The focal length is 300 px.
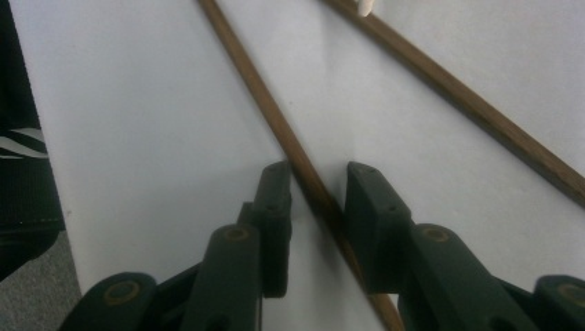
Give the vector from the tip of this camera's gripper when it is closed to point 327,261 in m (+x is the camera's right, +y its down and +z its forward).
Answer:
(0.005, 0.030, 0.002)

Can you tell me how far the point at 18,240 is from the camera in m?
0.258

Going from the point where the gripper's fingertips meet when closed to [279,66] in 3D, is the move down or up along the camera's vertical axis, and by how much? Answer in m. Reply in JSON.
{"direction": "up", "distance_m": 0.041}

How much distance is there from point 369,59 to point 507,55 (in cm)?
4.9

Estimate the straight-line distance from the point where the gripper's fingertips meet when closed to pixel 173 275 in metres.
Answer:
0.065

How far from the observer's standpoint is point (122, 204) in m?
0.109

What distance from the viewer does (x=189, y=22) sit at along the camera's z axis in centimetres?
10.0

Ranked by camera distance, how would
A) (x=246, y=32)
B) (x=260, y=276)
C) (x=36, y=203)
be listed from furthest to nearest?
(x=36, y=203) > (x=246, y=32) > (x=260, y=276)

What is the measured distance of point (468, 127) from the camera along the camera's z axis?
108mm

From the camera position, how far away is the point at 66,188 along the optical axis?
10.8 centimetres

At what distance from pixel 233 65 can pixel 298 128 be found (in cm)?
3.1

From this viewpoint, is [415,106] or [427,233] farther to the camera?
[415,106]

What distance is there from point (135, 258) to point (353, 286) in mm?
84

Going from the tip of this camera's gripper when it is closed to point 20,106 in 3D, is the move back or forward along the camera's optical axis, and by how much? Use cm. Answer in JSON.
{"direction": "forward", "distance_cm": 5.9}

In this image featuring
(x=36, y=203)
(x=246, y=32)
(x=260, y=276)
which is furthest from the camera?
(x=36, y=203)

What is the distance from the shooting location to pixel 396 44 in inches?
4.04

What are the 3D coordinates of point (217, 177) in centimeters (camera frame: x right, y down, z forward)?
(-2.7, 0.4, 10.9)

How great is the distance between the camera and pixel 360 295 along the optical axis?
11.8 cm

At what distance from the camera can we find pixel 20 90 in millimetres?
162

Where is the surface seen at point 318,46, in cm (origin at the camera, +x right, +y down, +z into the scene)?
(0.9, -4.1, 10.2)

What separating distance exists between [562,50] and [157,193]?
15.3 cm

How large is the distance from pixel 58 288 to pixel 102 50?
91.8 centimetres

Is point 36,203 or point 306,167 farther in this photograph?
point 36,203

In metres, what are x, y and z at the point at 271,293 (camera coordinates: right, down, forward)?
(-0.005, 0.032, 0.074)

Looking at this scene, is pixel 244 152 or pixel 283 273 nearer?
pixel 283 273

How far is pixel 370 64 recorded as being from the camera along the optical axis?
104 mm
